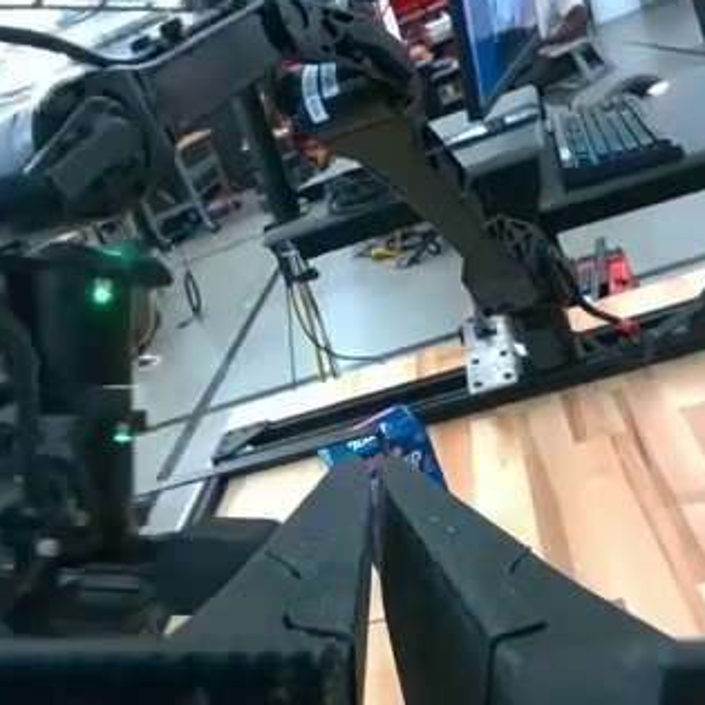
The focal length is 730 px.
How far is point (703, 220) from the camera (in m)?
3.05
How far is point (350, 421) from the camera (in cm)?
80.2
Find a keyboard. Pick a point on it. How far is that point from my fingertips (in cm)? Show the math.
Where the fingertips would meet: pixel (373, 489), depth ≈ 11.0 cm
Keyboard: pixel (609, 144), depth ≈ 107.6 cm
Ahead = object depth - fingertip depth = 107.6 - 11.0 = 96.6 cm
Right of the fingertips ≈ 44.3 cm
Down from the fingertips ≈ -34.5 cm
Total distance = √(ahead² + right² + down²) = √(96.6² + 44.3² + (-34.5)²) = 111.7 cm
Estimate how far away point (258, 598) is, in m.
0.07
